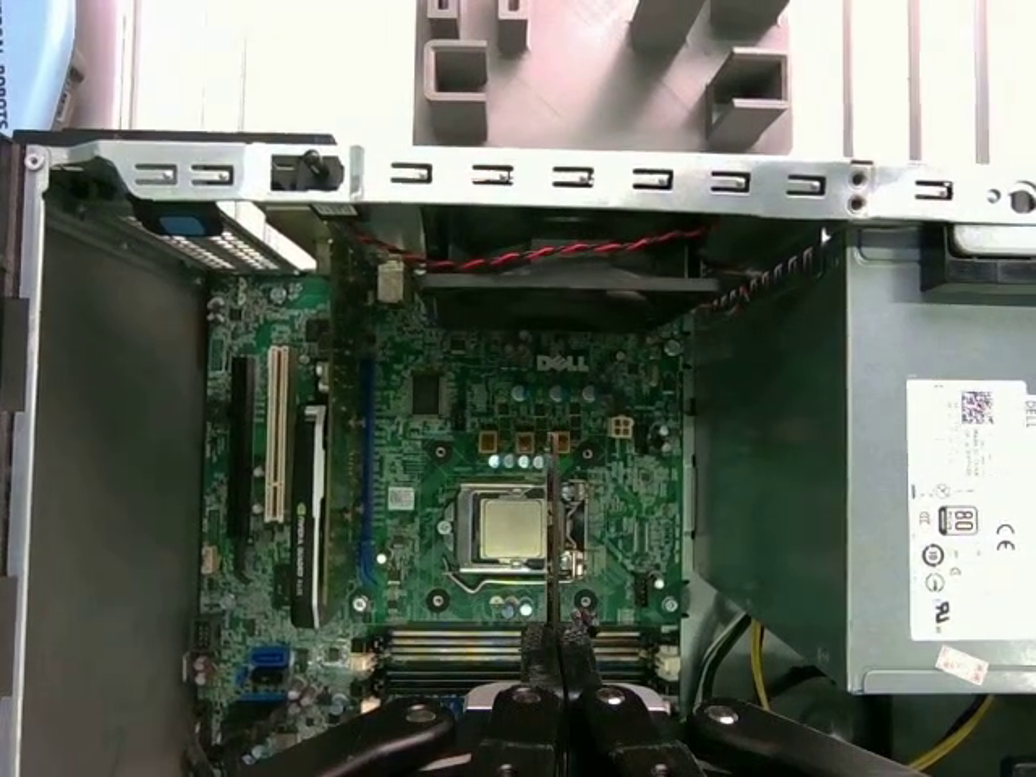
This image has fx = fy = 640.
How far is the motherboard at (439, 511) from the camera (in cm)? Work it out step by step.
True size: about 24.3 cm
Opposite edges: (204, 511), (682, 511)
Size in the image = 682 - 204 = 478 px
Depth = focal length * true size / size in the image = 640 * 24.3 / 478 = 32.5 cm
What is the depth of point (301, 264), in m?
0.32
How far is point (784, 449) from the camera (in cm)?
23.5
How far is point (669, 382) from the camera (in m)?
0.33
